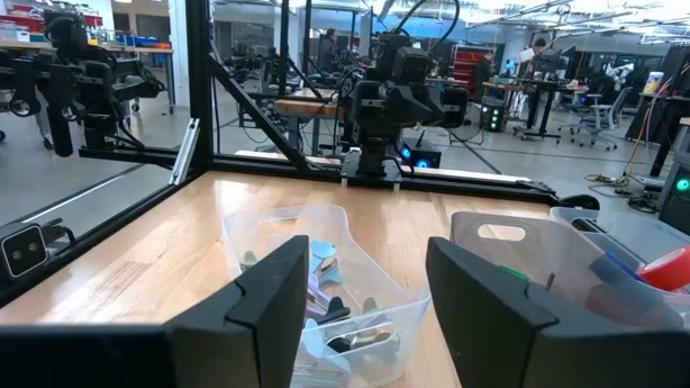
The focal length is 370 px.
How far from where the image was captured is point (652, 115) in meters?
3.485

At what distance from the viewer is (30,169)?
2841 mm

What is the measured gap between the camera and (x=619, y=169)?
3792mm

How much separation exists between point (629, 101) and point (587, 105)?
1.544 feet

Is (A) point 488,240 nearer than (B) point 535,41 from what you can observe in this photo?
Yes

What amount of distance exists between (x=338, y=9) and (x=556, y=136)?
3.147m

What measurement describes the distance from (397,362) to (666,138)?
439.6 centimetres

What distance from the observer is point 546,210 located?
2.343 feet

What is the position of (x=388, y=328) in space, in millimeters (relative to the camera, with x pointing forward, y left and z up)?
(283, -33, -104)

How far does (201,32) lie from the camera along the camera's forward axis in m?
0.696

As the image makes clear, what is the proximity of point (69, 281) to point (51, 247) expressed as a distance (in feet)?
0.294

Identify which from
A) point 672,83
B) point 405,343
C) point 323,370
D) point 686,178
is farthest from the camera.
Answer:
point 672,83

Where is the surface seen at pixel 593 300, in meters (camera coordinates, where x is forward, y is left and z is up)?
(0.373, -0.253, -0.108)

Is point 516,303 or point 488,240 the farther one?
point 488,240

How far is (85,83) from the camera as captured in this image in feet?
2.410

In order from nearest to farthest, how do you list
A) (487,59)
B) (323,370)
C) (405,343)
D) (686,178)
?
(323,370) → (405,343) → (686,178) → (487,59)

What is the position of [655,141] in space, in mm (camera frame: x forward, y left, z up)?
(3545, -2994, 509)

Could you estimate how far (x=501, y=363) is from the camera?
6.8cm

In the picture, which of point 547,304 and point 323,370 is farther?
point 323,370

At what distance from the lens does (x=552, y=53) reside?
465.8cm

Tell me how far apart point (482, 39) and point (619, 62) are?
1705mm

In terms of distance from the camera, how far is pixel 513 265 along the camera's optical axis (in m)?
0.451

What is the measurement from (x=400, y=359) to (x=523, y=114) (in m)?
5.339
